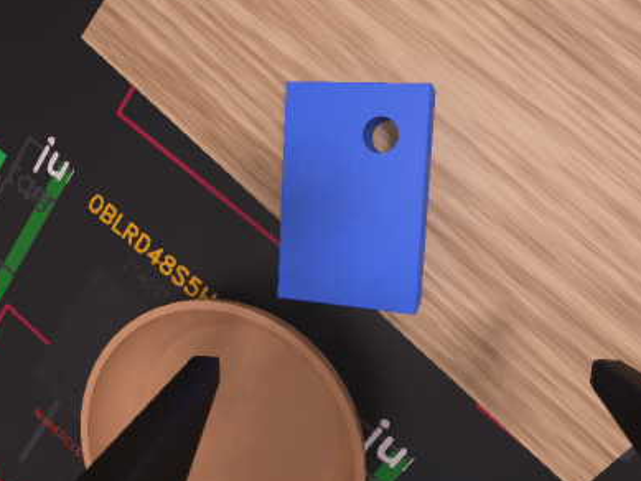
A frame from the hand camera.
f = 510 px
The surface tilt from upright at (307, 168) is 90 degrees.
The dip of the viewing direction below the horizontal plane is 71 degrees.
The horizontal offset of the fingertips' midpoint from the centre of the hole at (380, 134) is 0.06 m.
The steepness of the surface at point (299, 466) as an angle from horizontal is 0 degrees.
